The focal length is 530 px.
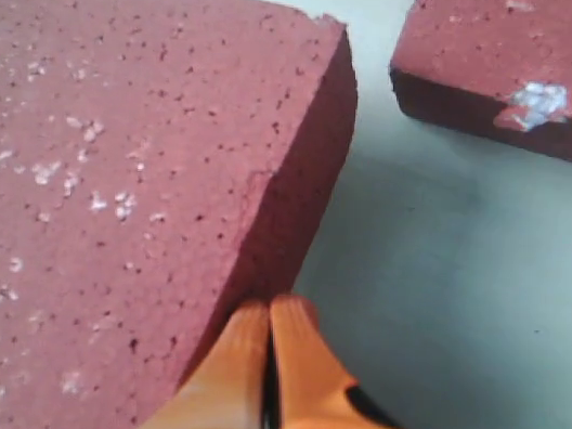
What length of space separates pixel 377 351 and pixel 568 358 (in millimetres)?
58

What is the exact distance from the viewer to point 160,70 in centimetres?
12.7

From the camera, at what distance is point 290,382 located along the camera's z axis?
0.083m

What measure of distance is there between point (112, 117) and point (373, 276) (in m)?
0.105

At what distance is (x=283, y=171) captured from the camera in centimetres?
11.7

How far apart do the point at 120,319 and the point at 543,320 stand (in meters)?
0.130

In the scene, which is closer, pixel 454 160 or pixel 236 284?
pixel 236 284

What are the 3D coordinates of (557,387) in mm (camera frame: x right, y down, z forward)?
(83, 53, 170)

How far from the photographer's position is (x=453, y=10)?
147 millimetres

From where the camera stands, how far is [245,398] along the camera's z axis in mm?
78

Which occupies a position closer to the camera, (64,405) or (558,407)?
(64,405)

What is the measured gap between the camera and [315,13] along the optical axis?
0.205 meters

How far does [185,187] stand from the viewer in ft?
0.390

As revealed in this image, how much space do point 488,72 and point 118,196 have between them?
100 mm

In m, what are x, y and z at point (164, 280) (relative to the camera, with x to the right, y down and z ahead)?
(-0.026, 0.014, 0.115)

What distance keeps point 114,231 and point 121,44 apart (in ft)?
0.155

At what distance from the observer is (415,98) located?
0.167 m

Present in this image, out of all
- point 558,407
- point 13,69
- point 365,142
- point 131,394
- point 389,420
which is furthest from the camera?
point 365,142

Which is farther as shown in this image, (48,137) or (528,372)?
(528,372)

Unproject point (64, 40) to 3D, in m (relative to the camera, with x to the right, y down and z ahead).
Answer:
(-0.057, -0.045, 0.135)

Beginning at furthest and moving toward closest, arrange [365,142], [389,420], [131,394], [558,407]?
[365,142] → [558,407] → [131,394] → [389,420]

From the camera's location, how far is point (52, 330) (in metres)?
0.118

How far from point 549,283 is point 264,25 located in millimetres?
121
